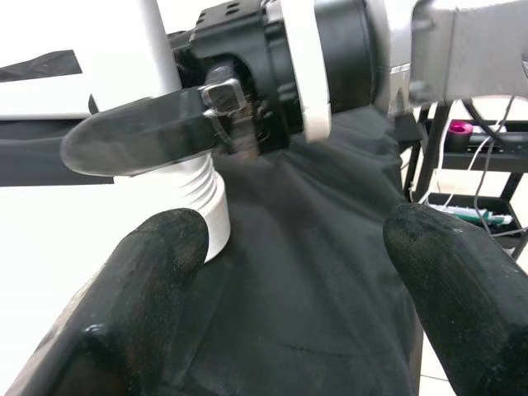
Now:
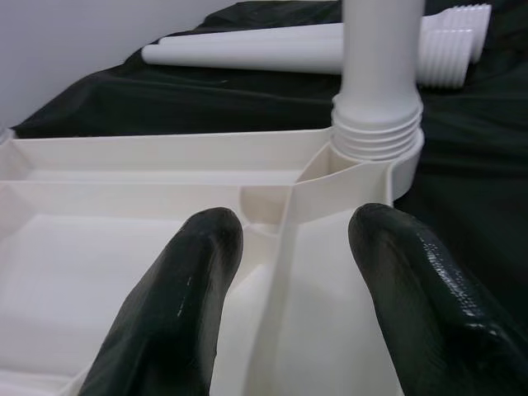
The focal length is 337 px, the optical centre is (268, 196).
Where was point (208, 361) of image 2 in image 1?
on the gripper
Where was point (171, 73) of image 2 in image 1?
out of view
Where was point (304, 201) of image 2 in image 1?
out of view
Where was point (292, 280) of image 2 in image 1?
out of view
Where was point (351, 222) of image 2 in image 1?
on the gripper
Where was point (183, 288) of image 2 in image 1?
on the gripper
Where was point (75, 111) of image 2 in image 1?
out of view
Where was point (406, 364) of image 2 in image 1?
on the gripper
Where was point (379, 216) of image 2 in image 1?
on the gripper
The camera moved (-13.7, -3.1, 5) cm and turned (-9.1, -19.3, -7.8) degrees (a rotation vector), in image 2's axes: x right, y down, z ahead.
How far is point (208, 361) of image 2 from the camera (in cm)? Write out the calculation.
In image 1: it moves with the camera, so can't triangulate
Estimated depth: about 6.4 cm
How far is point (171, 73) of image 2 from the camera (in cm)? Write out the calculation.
In image 1: out of view, so can't triangulate
Estimated depth: about 42.9 cm
